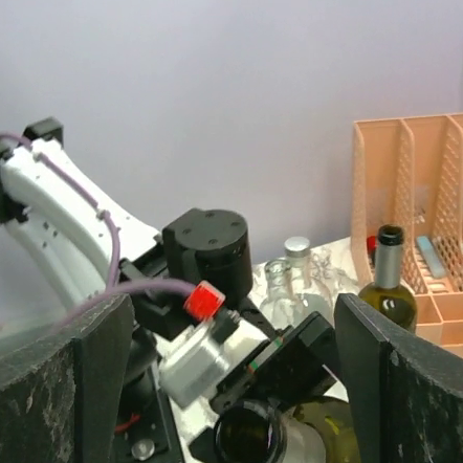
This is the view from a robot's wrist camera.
Which gripper side, right or left, should face away from the silver cap near (296, 244) for a sideways push, as the camera sees it?
Answer:
left
If a laser dot intended for the silver cap near (296, 244) fell on the wine bottle near (387, 293), would the dot be off to the right or left of where it should be?
Answer:
right
